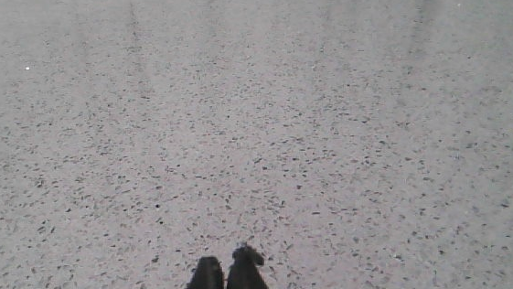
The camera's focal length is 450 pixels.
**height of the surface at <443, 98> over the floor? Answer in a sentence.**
Relative to the floor, the height of the surface at <443, 98> is 0 millimetres.

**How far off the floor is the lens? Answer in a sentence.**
The lens's height over the floor is 134 millimetres.

